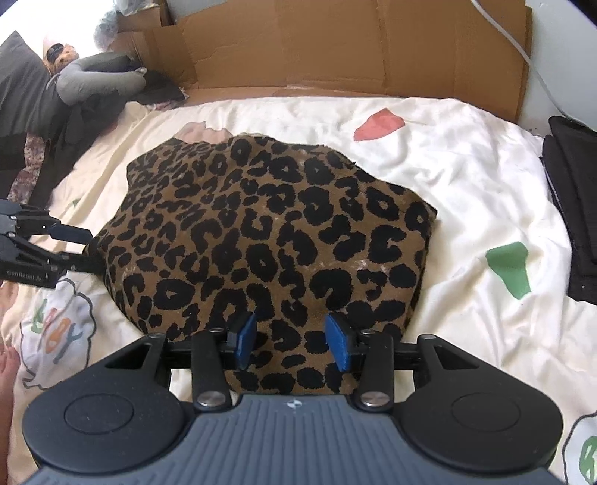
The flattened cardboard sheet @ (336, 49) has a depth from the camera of 15.4 inches.
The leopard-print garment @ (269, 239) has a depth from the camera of 7.4 inches.
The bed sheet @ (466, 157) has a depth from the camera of 9.5 inches.
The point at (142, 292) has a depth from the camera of 7.4 inches.
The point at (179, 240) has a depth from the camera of 8.2 inches.
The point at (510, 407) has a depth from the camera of 1.7 inches.
